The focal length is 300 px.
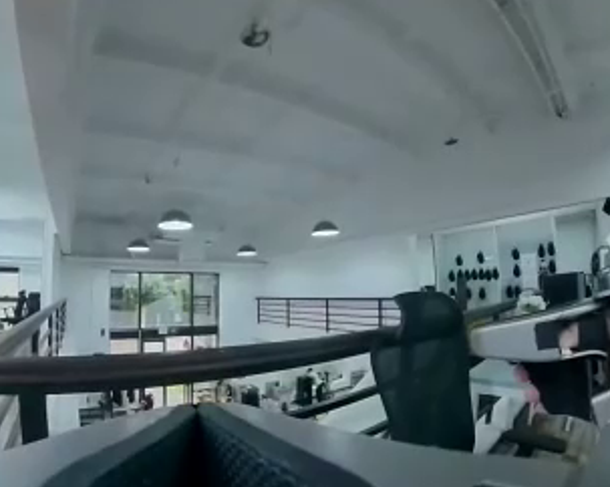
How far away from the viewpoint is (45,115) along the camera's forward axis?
3.893 feet

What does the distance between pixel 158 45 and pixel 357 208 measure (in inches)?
192.13

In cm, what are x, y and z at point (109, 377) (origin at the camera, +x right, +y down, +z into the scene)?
(-40.7, 30.2, 53.1)

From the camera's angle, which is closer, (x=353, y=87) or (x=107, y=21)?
(x=107, y=21)

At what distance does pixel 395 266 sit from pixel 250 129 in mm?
3900

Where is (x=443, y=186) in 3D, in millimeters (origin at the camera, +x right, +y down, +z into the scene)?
(2594, -1042, 5839)

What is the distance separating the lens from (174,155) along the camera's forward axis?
447.0 centimetres

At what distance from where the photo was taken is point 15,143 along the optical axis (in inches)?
114.99

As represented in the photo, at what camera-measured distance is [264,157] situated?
519.4 cm

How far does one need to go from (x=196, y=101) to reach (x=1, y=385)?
3782 mm

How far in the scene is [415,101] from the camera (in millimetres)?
4298

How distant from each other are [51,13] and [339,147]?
4930mm

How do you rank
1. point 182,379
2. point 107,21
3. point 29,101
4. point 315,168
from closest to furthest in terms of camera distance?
point 182,379 < point 29,101 < point 107,21 < point 315,168

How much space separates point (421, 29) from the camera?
2.951 meters

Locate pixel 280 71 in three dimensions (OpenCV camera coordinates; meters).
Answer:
(-0.170, -1.940, 3.277)

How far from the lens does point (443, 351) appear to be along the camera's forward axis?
1153mm

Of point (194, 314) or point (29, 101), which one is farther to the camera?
point (194, 314)

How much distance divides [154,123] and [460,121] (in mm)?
4673

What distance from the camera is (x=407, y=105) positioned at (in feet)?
14.327

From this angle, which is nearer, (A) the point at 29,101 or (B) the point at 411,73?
(A) the point at 29,101

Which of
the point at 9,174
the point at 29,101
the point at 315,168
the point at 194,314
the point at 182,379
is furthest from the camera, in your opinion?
the point at 194,314

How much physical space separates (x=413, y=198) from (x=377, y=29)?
3.652 meters

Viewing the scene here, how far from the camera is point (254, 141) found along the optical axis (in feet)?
15.200
